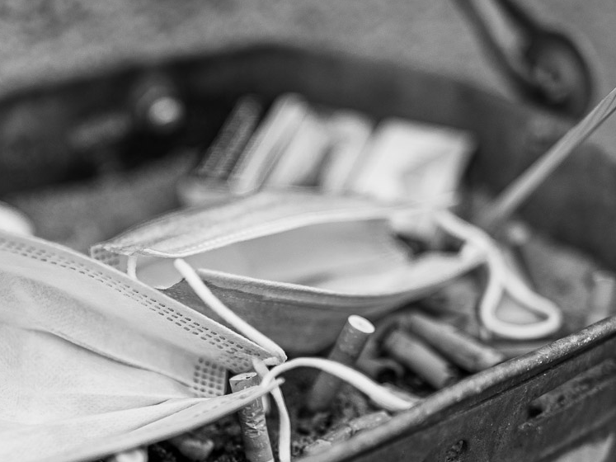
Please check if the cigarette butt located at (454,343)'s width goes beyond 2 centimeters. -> Nope
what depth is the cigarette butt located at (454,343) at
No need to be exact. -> Approximately 39 centimeters
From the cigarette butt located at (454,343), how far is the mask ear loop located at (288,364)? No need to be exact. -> Approximately 6 centimeters
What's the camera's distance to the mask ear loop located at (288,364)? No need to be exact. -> Approximately 35 centimeters
